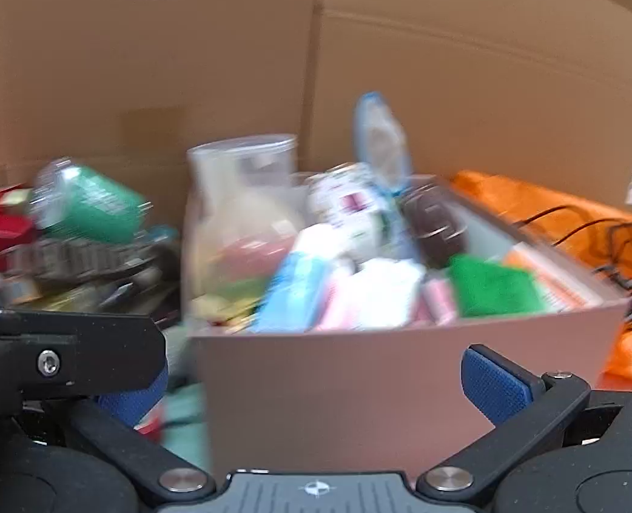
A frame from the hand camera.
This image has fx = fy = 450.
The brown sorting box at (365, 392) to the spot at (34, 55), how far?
42.6 centimeters.
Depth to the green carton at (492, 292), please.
26.5 centimeters.
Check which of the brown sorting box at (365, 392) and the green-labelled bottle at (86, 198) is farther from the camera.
The green-labelled bottle.
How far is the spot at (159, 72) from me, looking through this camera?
40.3 centimeters.
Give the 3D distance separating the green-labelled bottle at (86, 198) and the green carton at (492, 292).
32.5 centimeters.
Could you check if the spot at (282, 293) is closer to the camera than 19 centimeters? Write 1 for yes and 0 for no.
0
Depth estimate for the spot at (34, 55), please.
35.5 centimeters.
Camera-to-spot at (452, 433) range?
23.6 centimeters.
